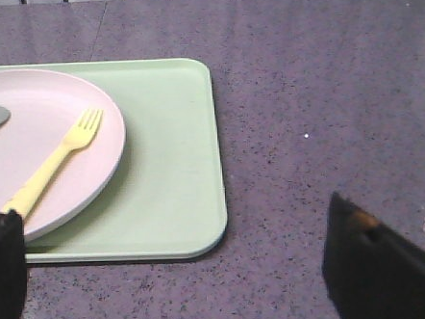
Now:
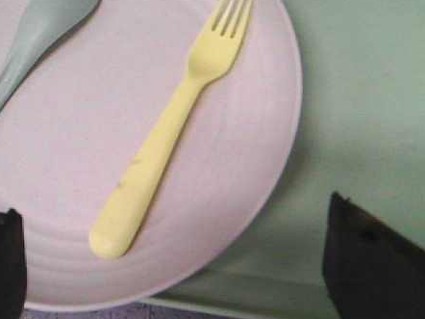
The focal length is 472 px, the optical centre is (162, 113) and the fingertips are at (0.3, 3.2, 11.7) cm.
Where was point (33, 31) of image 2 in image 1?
out of view
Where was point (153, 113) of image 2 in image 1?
[37, 167]
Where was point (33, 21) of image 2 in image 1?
out of view
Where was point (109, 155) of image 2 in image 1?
[5, 190]
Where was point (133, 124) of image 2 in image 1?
[23, 173]
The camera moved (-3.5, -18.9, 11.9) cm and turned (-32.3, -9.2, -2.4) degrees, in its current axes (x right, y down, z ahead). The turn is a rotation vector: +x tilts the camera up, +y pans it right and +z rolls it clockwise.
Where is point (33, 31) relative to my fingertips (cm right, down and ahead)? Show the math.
In image 1: out of view, so can't triangulate
Depth ≈ 28.6 cm
Right of the camera = (x − centre x) × depth / focal length = (33 − 162) × 28.6 / 472 = -7.8 cm
Down from the camera = (y − centre y) × depth / focal length = (31 − 113) × 28.6 / 472 = -5.0 cm
Offset = (right, down, depth) − fingertips = (-7.8, -5.0, 28.6) − (0.3, 3.2, 11.7) = (-8.1, -8.2, 16.9) cm
Between the fingers? no
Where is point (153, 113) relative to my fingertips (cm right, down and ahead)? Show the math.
In image 1: (37, 167)
Lens distortion: small
Corrected for the turn = (37, 167) rotated by (32.3, 9.2, 2.4) degrees = (112, -117)
Disparity in y = -117 − 113 = -230 px
Pixels from centre = -117 − 113 = -230 px
Depth = (focal length × move down − pixels from centre × move ahead) / disparity = (472 × (-18.9) − (-230) × 11.9) / (-230) = (-8920.8 − (-2737)) / (-230) = -6183.8 / (-230) = 26.9 cm
Right of the camera = (x − centre x) × depth / focal length = (153 − 162) × 26.9 / 472 = -0.5 cm
Down from the camera = (y − centre y) × depth / focal length = (113 − 113) × 26.9 / 472 = 0.0 cm
Offset = (right, down, depth) − fingertips = (-0.5, 0.0, 26.9) − (0.3, 3.2, 11.7) = (-0.8, -3.2, 15.2) cm
Between the fingers? no
